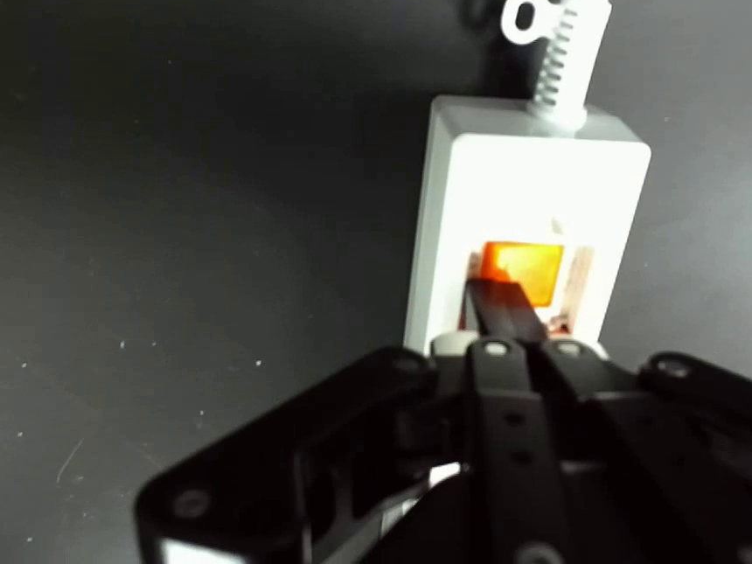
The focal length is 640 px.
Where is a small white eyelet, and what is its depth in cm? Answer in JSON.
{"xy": [539, 19], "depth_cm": 16.7}
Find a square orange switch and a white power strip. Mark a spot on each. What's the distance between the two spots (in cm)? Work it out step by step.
Square orange switch: at (532, 271), depth ≈ 17.0 cm
White power strip: at (544, 189), depth ≈ 16.1 cm
Gap across the image ≈ 2.1 cm
Depth gap = 17.0 - 16.1 = 0.9 cm
Total distance = √(gap across the image² + depth gap²) = √(2.1² + 0.9²) = 2.3 cm
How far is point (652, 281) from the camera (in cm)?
21.8
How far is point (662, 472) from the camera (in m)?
0.086
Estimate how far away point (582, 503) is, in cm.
8.9
